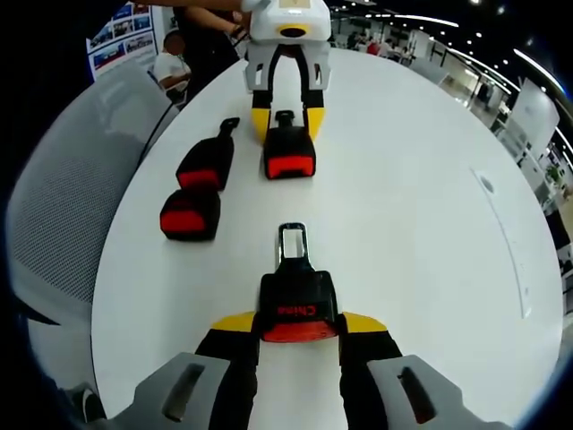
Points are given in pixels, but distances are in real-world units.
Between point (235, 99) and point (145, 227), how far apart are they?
0.304m

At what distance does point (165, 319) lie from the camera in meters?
0.120

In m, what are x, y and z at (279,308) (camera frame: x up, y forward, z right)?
(-0.051, 0.107, -0.008)

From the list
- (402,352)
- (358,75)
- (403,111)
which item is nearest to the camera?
(402,352)

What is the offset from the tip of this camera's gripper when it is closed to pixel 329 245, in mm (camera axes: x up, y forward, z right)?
(44, 33, 27)

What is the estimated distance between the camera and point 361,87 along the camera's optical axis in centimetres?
38.3

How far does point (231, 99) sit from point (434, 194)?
399mm

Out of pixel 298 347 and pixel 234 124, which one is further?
pixel 234 124

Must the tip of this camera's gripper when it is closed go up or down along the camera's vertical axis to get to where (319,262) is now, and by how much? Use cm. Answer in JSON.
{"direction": "up", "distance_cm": 3.1}

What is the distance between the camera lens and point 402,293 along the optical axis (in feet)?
0.444

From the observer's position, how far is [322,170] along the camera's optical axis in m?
0.204

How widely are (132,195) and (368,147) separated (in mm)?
333

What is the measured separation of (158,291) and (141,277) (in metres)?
0.030

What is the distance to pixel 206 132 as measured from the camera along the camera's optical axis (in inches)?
9.93

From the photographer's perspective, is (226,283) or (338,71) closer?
(226,283)

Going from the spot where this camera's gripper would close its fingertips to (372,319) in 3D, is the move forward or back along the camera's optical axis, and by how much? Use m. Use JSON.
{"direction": "back", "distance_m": 0.037}

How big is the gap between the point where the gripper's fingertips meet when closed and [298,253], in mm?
45

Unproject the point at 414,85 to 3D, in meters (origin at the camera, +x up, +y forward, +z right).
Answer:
(0.597, 0.529, 0.527)

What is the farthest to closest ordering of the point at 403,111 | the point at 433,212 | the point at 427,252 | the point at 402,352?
the point at 403,111, the point at 433,212, the point at 427,252, the point at 402,352

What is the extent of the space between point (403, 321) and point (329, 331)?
0.074 metres

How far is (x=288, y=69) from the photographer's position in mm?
456

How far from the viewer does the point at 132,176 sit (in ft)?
0.700

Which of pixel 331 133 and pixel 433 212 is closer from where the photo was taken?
pixel 433 212

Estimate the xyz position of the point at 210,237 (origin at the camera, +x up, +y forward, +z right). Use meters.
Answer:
(-0.012, 0.151, -0.070)

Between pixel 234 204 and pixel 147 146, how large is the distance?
0.218 m

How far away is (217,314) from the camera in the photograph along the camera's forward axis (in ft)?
0.416

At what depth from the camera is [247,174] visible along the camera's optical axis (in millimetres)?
200
